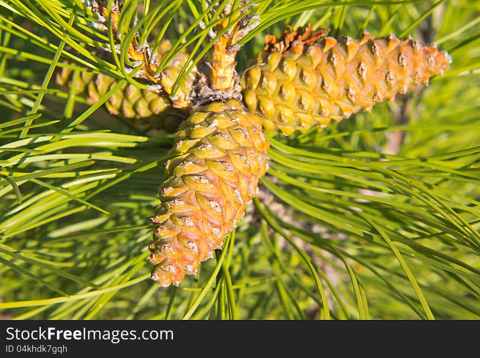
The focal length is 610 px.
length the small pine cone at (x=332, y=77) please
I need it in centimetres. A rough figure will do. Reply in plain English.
The object referred to as the small pine cone at (x=332, y=77) is roughly 9 cm long.
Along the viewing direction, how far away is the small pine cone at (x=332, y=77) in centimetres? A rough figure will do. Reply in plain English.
The camera is separated from the small pine cone at (x=332, y=77) by 25 cm.
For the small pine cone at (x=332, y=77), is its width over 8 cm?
No
